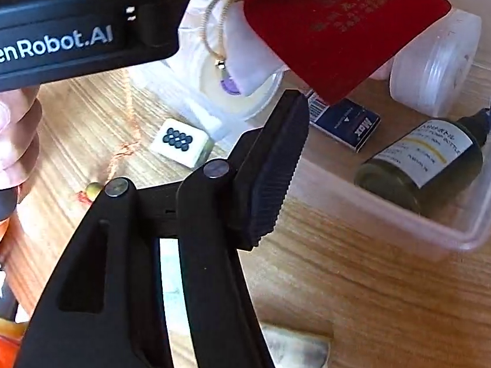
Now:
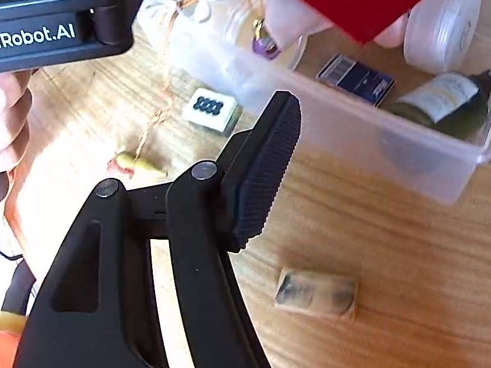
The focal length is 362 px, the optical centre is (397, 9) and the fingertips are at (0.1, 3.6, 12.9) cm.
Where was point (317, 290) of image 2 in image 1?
[288, 347]
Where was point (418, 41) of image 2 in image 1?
[407, 77]
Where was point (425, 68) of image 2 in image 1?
[414, 107]
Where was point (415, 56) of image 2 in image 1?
[402, 94]
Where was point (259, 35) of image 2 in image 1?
[221, 74]
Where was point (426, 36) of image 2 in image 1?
[416, 73]
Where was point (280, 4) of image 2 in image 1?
[243, 42]
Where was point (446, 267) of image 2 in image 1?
[427, 328]
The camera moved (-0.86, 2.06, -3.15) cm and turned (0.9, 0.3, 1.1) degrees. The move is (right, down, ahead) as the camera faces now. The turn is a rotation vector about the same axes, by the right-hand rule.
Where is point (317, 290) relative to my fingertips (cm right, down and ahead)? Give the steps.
In image 1: (288, 347)
Lens distortion: too large to triangulate
Estimated depth: about 13.1 cm
Right of the camera: about -3.8 cm
Down from the camera: about 13.5 cm
Offset = (right, down, depth) - fingertips = (-3.8, 13.5, 13.1) - (0.1, 3.6, 12.9) = (-3.9, 9.9, 0.2) cm
Between the fingers? no
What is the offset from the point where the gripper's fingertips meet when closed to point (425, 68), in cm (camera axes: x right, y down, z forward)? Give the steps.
In image 1: (414, 107)
Lens distortion: small
Corrected for the turn = (414, 107) rotated by (-0.9, -0.3, -1.1) degrees = (414, 113)
Shift in y = 113 - 68 = 45 px
Pixels from centre = 113 - 9 = 104 px
Depth = (focal length * move down - pixels from centre * move ahead) / shift = (362 * 2.06 - 104 * (-3.15)) / 45 = (745.72 - (-327.6)) / 45 = 1073.32 / 45 = 23.9 cm
Right of the camera = (x - centre x) * depth / focal length = (425 - 397) * 23.9 / 362 = 1.8 cm
Down from the camera = (y - centre y) * depth / focal length = (68 - 9) * 23.9 / 362 = 3.9 cm
Offset = (right, down, depth) - fingertips = (1.8, 3.9, 23.9) - (0.1, 3.6, 12.9) = (1.7, 0.3, 11.0) cm
Between the fingers? no
